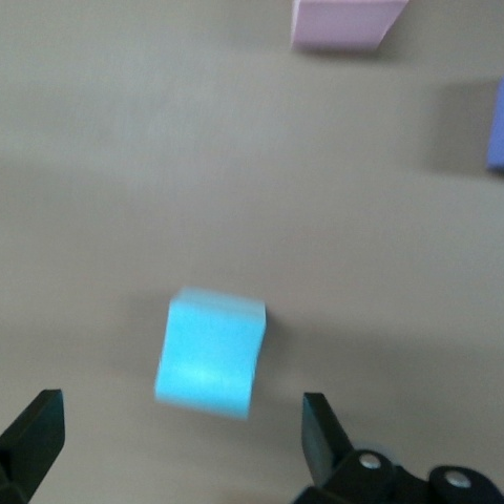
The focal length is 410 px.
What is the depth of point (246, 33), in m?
0.289
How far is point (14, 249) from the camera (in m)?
0.323
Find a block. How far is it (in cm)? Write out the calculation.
Pixel: (214, 335)
Endpoints: (164, 342), (257, 361)
Span in pixels = sqrt((257 - 164)**2 + (361 - 342)**2) = 95 px
Actual span ~ 5.8 cm
Distance = focal length * actual span / span in pixels = 410 * 5.8 / 95 = 25.0 cm
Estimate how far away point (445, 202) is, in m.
0.283
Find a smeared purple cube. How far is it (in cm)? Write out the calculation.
Pixel: (333, 25)
Endpoints: (292, 25), (392, 25)
Span in pixels = 392 - 292 = 100 px
Actual span ~ 6.0 cm
Distance = focal length * actual span / span in pixels = 410 * 6.0 / 100 = 24.6 cm
